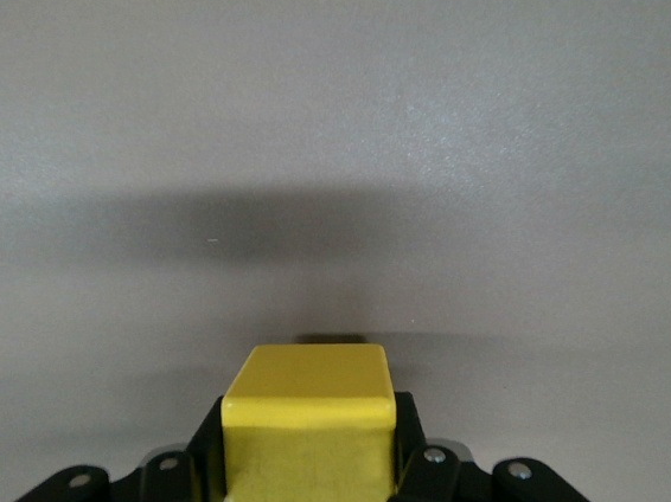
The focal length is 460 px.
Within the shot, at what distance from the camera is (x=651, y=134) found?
6.67 inches

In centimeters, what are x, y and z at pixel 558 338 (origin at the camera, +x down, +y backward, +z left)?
(3.5, -18.3, -9.0)

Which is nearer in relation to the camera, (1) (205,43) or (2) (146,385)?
(1) (205,43)

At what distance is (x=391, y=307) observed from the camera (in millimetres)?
185

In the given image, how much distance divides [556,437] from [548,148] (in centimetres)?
11.9

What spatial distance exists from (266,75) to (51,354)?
0.15 m

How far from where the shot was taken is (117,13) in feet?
0.57

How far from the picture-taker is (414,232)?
18.0cm

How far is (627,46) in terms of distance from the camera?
0.542ft

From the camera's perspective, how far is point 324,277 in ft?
0.60

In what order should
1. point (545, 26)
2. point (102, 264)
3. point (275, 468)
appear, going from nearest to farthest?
point (275, 468)
point (545, 26)
point (102, 264)

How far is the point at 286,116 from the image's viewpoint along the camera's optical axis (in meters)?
0.17

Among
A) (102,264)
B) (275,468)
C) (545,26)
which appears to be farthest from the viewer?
(102,264)

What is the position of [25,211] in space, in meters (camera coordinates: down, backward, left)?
(-0.016, -0.186, 0.125)

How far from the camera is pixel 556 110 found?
0.17 m

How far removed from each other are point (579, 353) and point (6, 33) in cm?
25.7

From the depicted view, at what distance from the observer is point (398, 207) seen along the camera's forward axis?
17.8 centimetres

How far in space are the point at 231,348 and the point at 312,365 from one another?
5.0 centimetres

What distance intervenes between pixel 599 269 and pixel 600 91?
6.8 centimetres

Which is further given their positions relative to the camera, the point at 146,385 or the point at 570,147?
the point at 146,385

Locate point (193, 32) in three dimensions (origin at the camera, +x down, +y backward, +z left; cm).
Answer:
(-8.2, -17.2, 5.3)

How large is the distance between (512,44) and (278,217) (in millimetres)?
110

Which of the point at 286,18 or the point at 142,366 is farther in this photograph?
the point at 142,366
